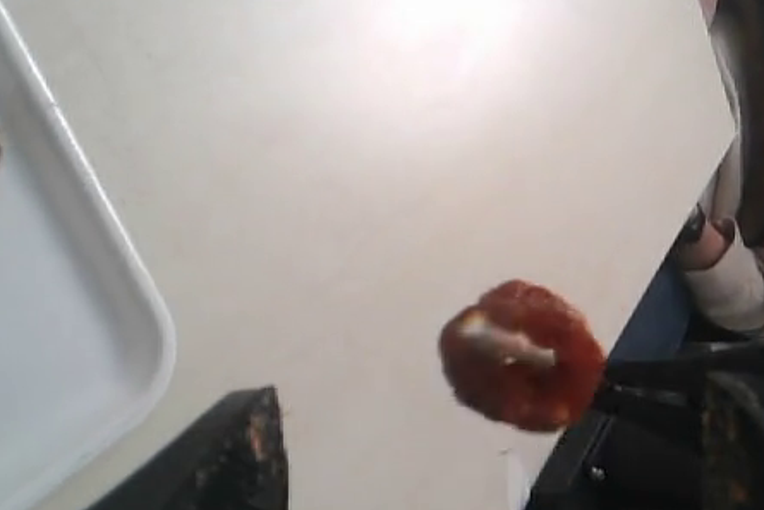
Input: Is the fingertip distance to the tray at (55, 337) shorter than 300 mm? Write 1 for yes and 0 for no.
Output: 1
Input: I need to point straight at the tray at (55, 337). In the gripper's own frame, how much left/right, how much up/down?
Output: left by 155 mm, down by 77 mm
